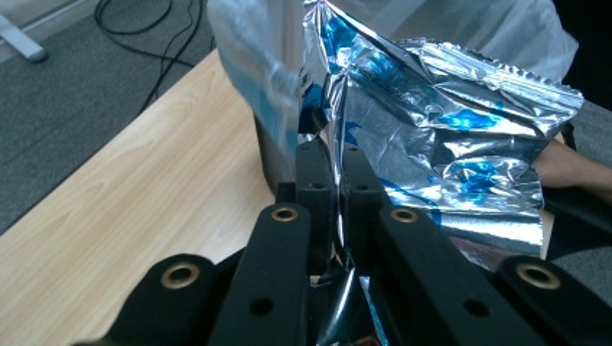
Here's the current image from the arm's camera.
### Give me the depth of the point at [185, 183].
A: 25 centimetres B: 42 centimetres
B: 42 centimetres

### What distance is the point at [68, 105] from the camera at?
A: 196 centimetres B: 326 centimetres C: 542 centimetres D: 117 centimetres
D: 117 centimetres

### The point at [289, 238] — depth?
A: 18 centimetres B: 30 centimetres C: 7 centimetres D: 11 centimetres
C: 7 centimetres

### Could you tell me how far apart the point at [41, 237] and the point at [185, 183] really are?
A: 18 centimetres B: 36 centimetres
A: 18 centimetres

